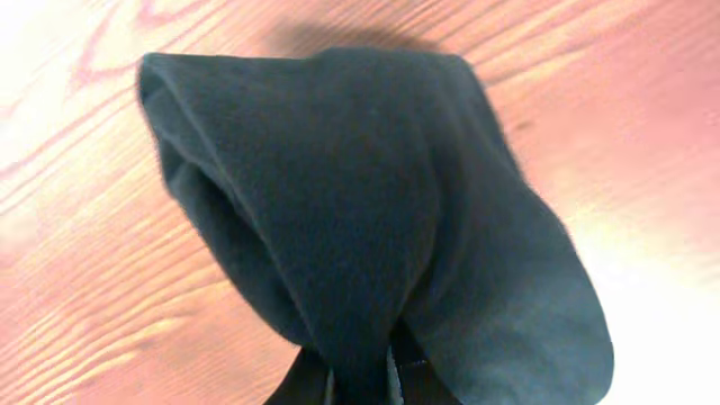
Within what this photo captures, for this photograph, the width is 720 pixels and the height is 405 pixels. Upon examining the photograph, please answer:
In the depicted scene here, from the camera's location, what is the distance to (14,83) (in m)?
0.369

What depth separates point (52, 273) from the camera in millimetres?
341

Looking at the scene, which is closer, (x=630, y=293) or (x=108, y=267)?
(x=630, y=293)

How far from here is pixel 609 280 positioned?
211 mm

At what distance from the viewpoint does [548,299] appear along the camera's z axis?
209 mm

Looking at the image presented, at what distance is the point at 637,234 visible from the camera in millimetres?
208

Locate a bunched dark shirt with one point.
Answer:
[371,203]

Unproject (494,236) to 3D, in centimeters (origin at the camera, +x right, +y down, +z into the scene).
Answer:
(7.6, 2.0, 21.3)

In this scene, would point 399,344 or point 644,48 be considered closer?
point 399,344

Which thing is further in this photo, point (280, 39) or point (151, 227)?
point (151, 227)

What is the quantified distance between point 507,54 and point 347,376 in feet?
0.742

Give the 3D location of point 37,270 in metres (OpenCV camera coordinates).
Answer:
(-0.312, 0.065, 0.347)

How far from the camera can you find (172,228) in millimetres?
303

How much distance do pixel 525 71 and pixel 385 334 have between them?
0.690 ft

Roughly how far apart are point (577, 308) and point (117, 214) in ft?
1.191

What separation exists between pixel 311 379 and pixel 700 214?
0.790 feet

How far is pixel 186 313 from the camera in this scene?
295 millimetres

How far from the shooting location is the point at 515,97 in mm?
231
